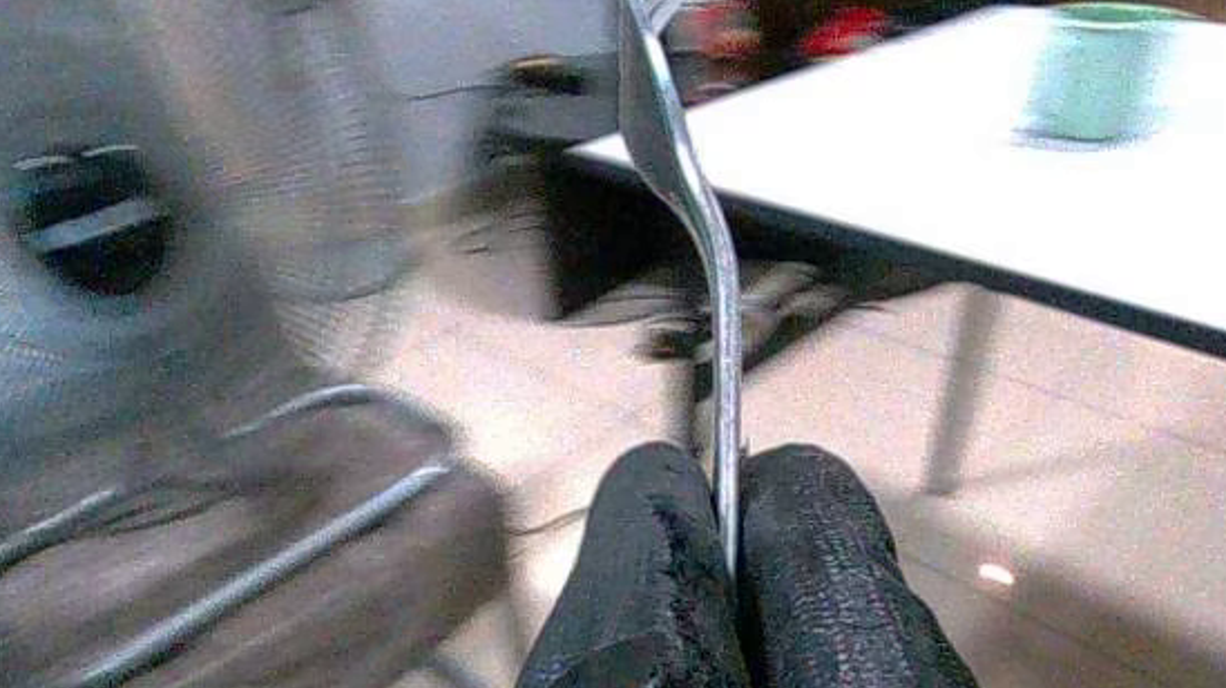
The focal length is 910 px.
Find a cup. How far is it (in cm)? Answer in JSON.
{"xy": [1090, 94], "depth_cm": 58.9}
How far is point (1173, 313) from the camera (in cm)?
40.4
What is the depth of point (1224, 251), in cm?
45.8
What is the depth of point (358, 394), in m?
0.83
